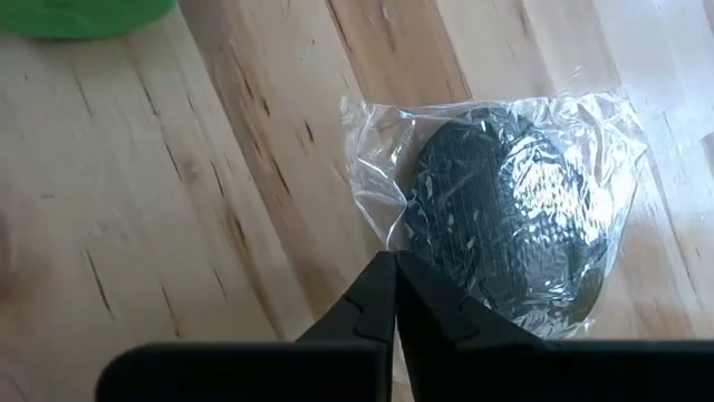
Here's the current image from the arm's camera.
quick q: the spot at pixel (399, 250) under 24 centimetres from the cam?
Yes.
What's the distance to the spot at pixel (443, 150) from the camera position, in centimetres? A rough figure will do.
About 12 centimetres.
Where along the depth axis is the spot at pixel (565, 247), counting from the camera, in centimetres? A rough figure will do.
About 13 centimetres.
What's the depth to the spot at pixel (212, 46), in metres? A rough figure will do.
About 0.10 metres.
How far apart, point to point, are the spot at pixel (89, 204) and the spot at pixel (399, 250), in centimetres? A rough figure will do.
About 8 centimetres.
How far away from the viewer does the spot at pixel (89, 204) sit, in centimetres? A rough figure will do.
About 9 centimetres.
